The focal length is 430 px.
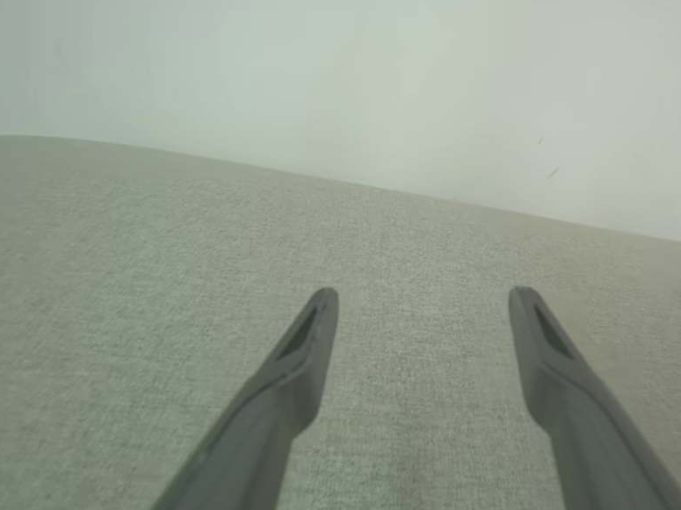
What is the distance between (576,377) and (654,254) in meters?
0.362

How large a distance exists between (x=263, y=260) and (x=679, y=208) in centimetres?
60.0

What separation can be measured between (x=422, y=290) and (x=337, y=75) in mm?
355

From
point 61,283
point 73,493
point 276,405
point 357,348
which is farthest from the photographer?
point 61,283

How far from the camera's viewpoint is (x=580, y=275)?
280 mm

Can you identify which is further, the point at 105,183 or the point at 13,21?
the point at 13,21

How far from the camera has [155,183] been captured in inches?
13.01

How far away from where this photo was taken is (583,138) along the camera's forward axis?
510 millimetres

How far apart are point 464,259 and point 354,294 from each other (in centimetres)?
9.0

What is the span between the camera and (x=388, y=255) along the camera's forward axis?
27.1cm

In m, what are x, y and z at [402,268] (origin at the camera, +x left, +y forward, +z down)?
(-0.038, 0.260, 0.008)

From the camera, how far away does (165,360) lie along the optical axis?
18.7 centimetres

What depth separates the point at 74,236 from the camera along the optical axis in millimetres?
260

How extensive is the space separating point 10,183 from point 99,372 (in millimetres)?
196

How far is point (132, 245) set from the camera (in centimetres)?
25.6

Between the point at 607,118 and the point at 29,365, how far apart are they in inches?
23.29

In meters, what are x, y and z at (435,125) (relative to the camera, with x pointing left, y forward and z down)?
(-0.117, 0.526, -0.159)

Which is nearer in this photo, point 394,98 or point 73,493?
point 73,493

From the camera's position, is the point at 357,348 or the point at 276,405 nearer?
the point at 276,405

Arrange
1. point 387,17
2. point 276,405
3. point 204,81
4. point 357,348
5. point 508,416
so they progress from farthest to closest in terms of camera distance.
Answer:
point 204,81 → point 387,17 → point 357,348 → point 508,416 → point 276,405

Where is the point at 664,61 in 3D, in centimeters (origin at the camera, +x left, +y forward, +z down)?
(-38.2, 45.7, -23.4)

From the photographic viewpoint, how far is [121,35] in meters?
0.512

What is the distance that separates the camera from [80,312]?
0.685ft
